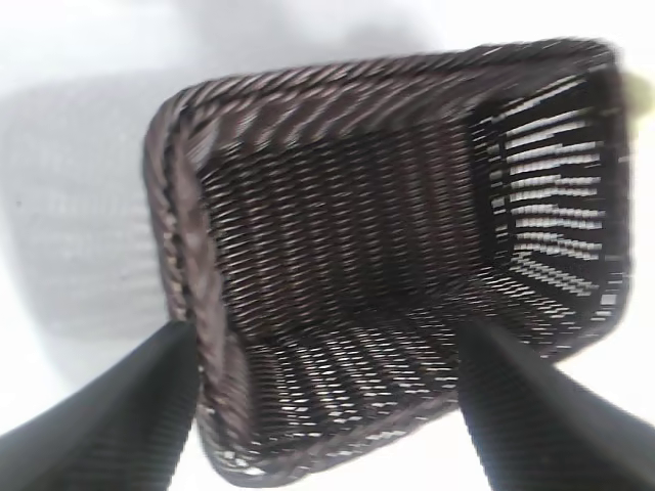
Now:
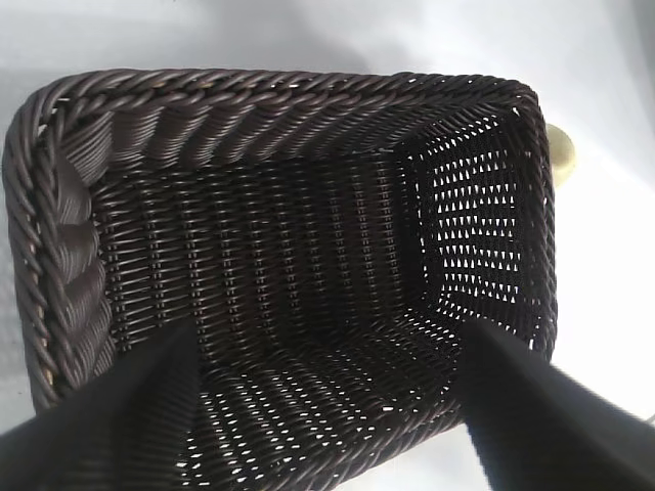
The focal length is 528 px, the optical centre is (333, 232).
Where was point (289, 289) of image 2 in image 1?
[372, 255]
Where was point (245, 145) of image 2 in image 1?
[328, 126]
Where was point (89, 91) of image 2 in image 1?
[205, 99]
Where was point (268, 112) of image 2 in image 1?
[352, 99]
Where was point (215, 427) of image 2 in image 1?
[316, 378]
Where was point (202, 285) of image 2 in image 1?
[294, 255]
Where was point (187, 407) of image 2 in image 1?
on the gripper
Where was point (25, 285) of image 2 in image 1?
[165, 266]
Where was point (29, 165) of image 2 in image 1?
[162, 167]
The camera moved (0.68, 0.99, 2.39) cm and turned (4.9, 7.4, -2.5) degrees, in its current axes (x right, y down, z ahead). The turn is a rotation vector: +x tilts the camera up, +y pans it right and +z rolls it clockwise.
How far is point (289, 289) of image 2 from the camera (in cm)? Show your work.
Match in image 1: (372, 255)
Lens distortion: small
Corrected for the turn = (372, 255) rotated by (-4.9, -7.4, 2.5) degrees = (302, 301)
Disparity in x = 302 − 289 = 13 px
Pixels from centre = 302 − 333 = -31 px
Depth = (focal length × move right − pixels from centre × move ahead) / disparity = (528 × 0.68 − (-31) × 2.39) / 13 = (359.04 − (-74.09)) / 13 = 433.13 / 13 = 33.3 cm
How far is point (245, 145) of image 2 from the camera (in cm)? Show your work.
Match in image 1: (328, 126)
Lens distortion: small
Corrected for the turn = (328, 126) rotated by (-4.9, -7.4, 2.5) degrees = (263, 170)
Disparity in y = 170 − 145 = 25 px
Pixels from centre = 170 − 232 = -62 px
Depth = (focal length × move down − pixels from centre × move ahead) / disparity = (528 × 0.99 − (-62) × 2.39) / 25 = (522.72 − (-148.18)) / 25 = 670.9 / 25 = 26.8 cm
